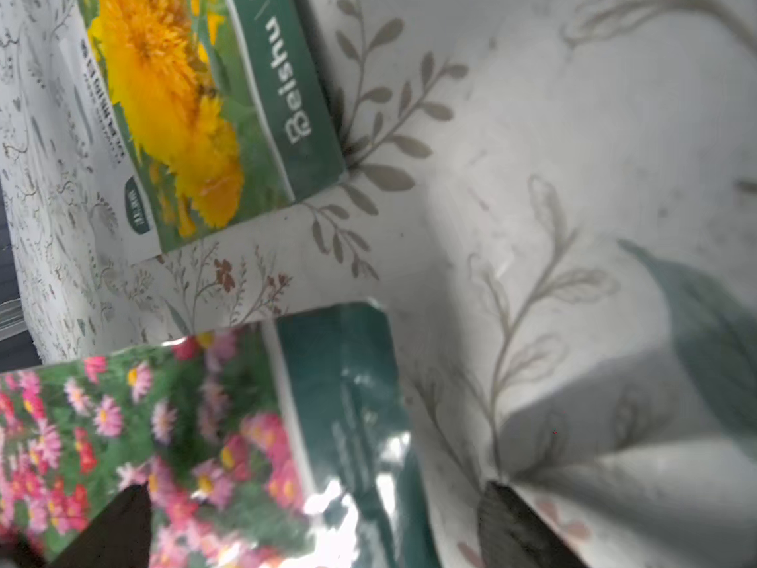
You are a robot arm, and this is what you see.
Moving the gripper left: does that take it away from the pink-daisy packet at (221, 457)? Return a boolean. false
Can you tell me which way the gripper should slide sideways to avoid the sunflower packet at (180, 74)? right
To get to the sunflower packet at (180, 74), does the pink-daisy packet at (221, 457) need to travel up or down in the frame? up
